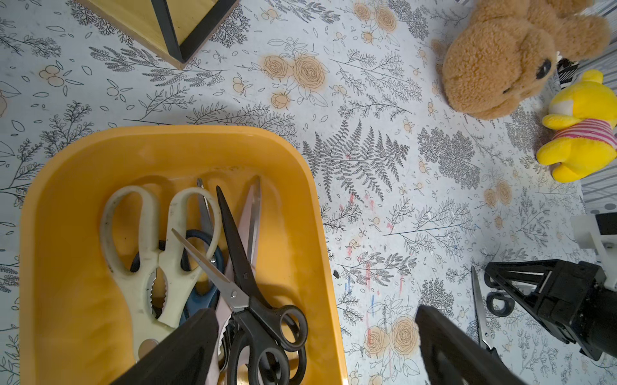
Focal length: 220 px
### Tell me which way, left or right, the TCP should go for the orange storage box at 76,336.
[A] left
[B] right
[A] left

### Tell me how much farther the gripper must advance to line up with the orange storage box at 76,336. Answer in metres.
0.016 metres

